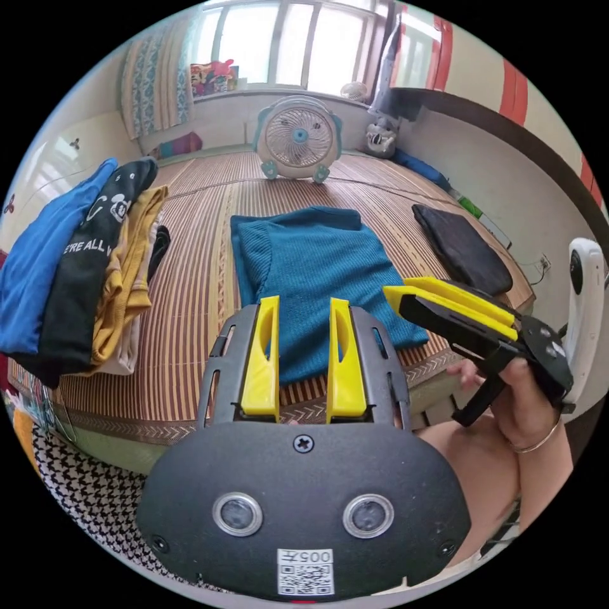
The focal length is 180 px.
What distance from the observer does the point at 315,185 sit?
1.973 ft

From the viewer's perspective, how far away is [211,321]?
0.274 metres

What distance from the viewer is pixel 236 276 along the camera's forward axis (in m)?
0.325

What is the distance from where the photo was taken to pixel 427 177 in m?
1.046

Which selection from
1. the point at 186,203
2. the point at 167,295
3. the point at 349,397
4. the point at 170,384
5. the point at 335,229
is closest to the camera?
the point at 349,397

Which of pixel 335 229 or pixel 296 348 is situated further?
pixel 335 229

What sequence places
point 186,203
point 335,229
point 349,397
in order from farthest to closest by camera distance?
1. point 186,203
2. point 335,229
3. point 349,397

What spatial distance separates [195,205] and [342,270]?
1.715 ft

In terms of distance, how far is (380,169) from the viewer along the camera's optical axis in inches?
37.04

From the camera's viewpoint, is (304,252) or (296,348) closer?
(296,348)

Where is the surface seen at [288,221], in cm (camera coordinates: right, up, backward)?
(-4.2, 20.1, -38.4)

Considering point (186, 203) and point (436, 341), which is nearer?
point (436, 341)

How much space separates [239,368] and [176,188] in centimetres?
92.5

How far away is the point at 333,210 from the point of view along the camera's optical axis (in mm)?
402

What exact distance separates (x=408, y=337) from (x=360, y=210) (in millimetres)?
439

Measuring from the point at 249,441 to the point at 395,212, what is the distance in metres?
0.730

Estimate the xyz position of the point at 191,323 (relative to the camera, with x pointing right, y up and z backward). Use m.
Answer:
(-0.193, -0.026, -0.264)

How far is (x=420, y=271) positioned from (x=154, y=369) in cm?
60.3

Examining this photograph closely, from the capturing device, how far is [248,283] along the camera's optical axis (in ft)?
0.989

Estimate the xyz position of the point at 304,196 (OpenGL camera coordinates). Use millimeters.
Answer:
(-7, 373, -530)

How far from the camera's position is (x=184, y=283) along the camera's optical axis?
0.297 metres

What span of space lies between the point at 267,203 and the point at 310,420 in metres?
0.544

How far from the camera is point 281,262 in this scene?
0.981ft
